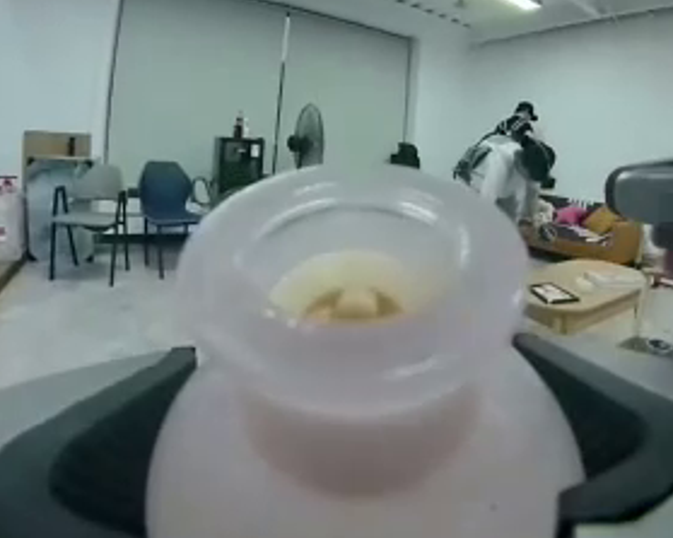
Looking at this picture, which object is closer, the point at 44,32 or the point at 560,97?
the point at 44,32

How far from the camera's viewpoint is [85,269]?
2450 millimetres

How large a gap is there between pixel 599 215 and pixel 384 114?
102.84 inches

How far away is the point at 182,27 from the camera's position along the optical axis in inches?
111.05

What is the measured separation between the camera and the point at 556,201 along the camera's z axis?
3.62m

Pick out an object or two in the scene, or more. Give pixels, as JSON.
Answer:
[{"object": "container", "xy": [367, 481]}]

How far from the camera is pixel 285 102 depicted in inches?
138.76

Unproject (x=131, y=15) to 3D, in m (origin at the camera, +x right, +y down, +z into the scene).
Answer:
(-1.990, -2.224, 2.584)

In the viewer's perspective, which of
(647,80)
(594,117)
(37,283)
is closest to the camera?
(37,283)

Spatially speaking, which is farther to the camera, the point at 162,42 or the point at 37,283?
the point at 162,42

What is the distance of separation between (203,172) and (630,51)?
450.8 centimetres

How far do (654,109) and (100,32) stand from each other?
5233 millimetres

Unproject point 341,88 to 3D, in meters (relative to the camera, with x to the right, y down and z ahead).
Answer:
(0.046, -1.997, 3.701)

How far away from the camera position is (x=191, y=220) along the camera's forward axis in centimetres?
253.4

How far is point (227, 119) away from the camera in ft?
11.02

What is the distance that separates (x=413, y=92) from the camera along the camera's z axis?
4031 millimetres

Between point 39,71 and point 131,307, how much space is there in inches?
90.61

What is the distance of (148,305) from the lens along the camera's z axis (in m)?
2.11
